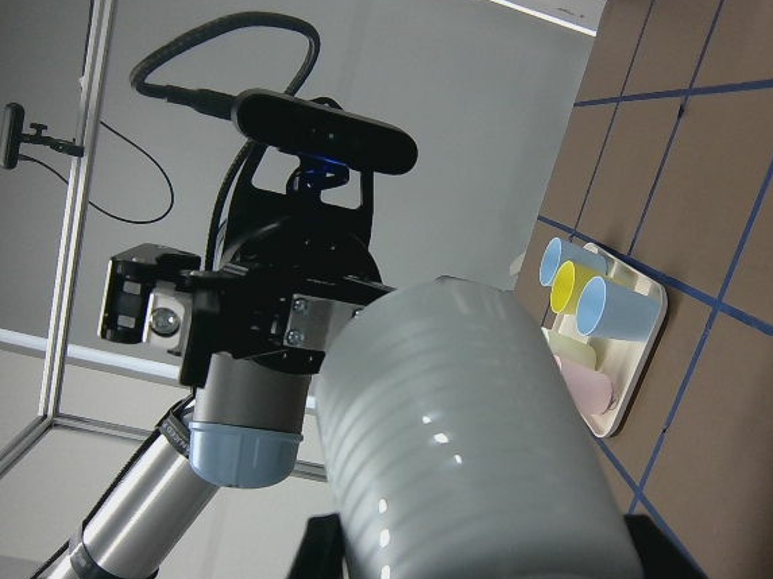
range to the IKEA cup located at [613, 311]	759 mm
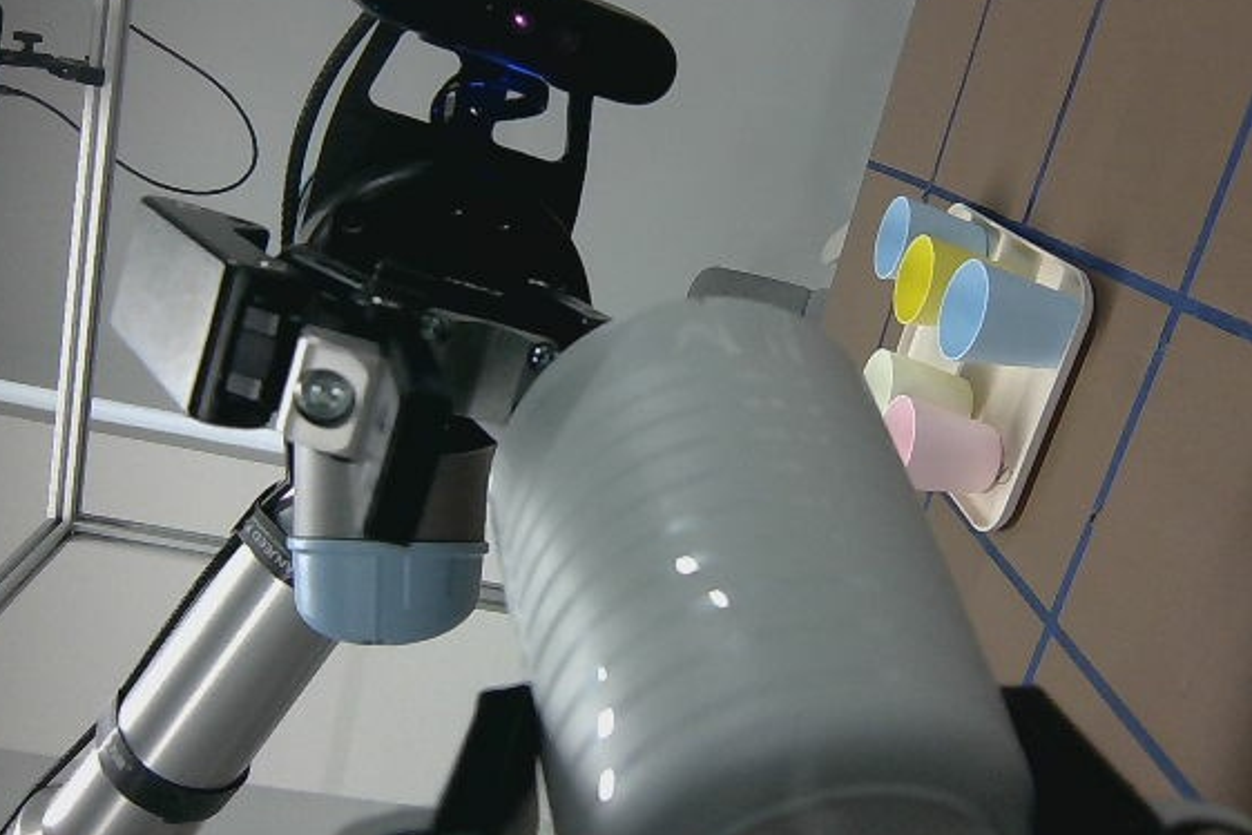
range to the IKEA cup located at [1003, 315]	743 mm
